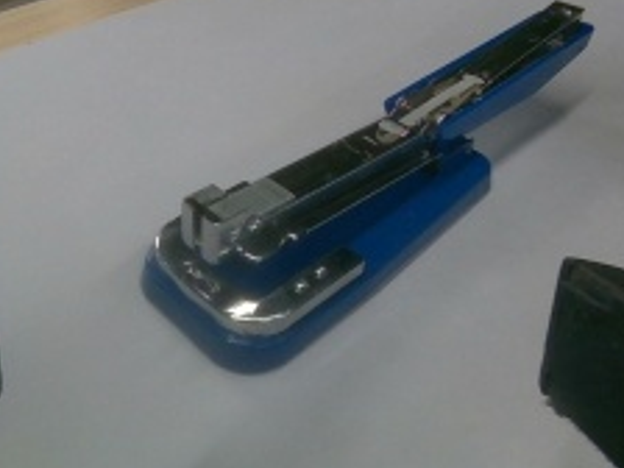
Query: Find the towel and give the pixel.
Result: No towel in view, so I can't say.
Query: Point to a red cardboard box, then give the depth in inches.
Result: I'd need a view that shows the red cardboard box, and this one doesn't.
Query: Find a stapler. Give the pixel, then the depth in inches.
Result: x=357, y=213, 7.8 inches
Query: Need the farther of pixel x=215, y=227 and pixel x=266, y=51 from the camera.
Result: pixel x=266, y=51
